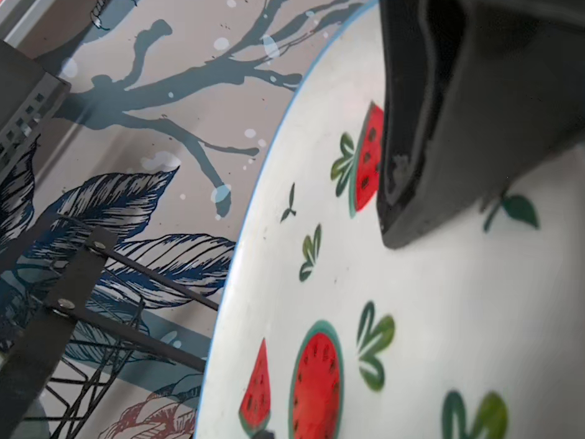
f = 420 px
The surface at <364, 336> is how far from the camera? Tell me briefly.
=> Close to 11 cm.
what depth is the surface at <283, 251> at
Tell me briefly.
=> Looks like 19 cm.
What's the range from the camera to the surface at <454, 415>? Tell me briefly.
=> It's 7 cm away.
what's the real distance the surface at <265, 304> to the surface at <364, 336>
Tell me briefly.
=> About 9 cm, straight-line.
